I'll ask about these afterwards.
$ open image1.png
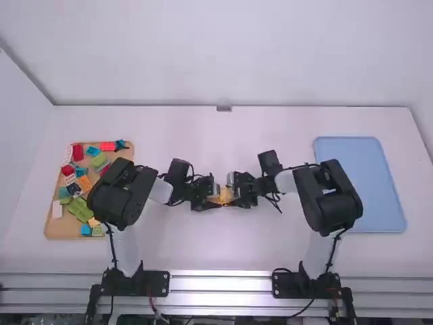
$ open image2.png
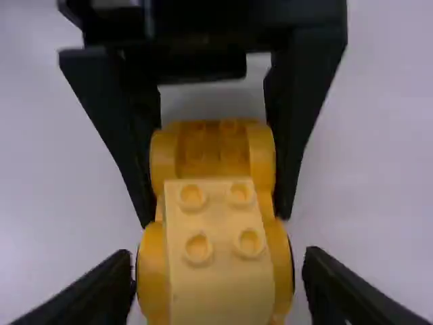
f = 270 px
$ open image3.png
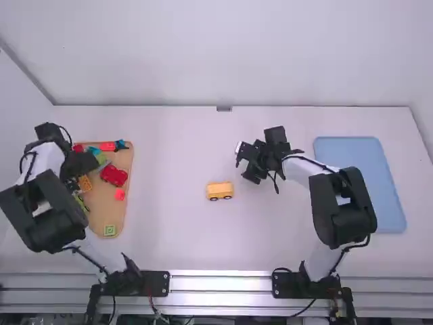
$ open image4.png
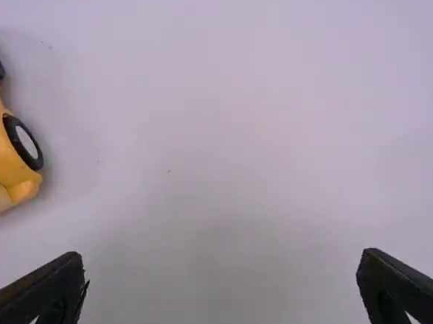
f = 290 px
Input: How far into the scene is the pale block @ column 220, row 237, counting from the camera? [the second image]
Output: 0.085 metres.
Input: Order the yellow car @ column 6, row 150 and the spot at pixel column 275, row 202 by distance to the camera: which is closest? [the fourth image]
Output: The yellow car @ column 6, row 150.
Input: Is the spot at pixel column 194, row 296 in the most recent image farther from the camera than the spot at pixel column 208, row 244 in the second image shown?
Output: Yes.
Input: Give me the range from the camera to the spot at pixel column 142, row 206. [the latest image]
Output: 0.152 metres.
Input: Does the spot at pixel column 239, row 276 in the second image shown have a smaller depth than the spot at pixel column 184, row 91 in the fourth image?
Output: Yes.
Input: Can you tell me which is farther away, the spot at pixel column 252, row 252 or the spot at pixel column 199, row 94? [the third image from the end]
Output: The spot at pixel column 199, row 94.
